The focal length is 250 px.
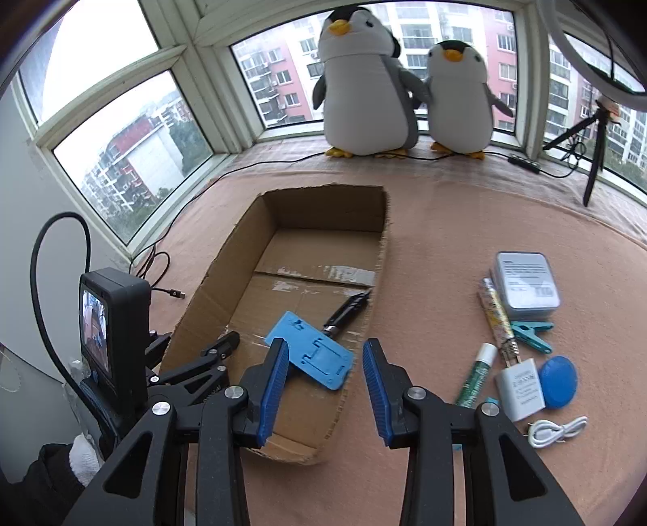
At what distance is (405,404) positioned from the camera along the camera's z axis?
73 millimetres

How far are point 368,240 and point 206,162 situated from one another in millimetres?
550

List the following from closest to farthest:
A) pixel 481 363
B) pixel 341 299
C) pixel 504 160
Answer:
1. pixel 481 363
2. pixel 341 299
3. pixel 504 160

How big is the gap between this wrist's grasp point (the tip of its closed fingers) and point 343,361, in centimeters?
8.2

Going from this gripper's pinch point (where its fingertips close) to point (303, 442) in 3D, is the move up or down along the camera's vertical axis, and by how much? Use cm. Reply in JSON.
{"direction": "down", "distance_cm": 10.0}

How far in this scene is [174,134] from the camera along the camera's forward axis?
465 millimetres

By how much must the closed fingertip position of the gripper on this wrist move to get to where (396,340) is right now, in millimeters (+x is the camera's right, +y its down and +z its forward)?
(64, 18, 88)

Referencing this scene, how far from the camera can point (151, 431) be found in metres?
0.051

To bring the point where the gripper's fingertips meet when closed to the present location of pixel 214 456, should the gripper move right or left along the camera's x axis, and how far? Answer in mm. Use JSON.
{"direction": "left", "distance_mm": 30}

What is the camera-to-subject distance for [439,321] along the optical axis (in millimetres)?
216

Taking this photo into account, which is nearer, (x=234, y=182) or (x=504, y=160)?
(x=504, y=160)

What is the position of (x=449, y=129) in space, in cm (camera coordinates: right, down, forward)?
(21.2, -25.5, 32.7)

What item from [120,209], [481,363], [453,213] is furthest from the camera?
[120,209]

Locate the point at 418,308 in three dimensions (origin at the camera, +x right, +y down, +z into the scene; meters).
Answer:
(0.091, 0.027, 0.229)

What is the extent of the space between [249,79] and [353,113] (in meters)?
0.366

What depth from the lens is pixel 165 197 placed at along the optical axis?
1.657 feet

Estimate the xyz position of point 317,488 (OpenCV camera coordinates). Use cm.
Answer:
(-0.6, 17.4, 15.5)

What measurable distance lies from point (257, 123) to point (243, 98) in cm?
8.9

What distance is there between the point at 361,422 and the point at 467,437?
14.0cm

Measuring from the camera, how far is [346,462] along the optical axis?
0.540 ft

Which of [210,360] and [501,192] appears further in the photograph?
[501,192]

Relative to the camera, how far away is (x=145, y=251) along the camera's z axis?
436 mm

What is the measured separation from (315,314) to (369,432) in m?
0.126

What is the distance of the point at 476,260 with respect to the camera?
24.1cm

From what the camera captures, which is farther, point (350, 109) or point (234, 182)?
point (234, 182)

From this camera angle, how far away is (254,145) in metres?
0.611

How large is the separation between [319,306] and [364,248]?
0.280 feet
